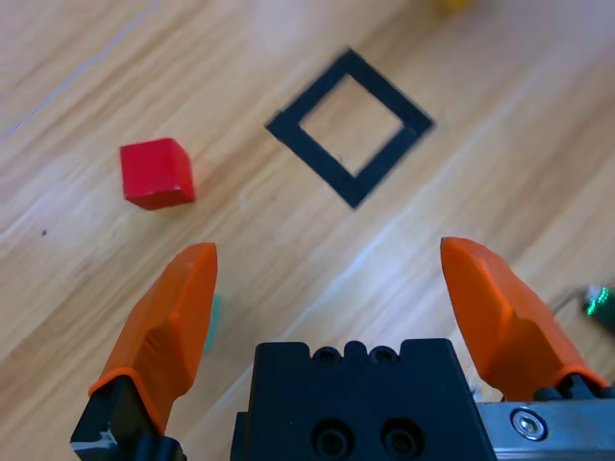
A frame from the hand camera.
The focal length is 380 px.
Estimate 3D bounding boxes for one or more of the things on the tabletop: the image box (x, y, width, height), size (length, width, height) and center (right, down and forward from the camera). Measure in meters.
- red cube: [120, 138, 75, 72]; [0.043, 0.043, 0.040]; [-0.110, -0.040, 0.288] m

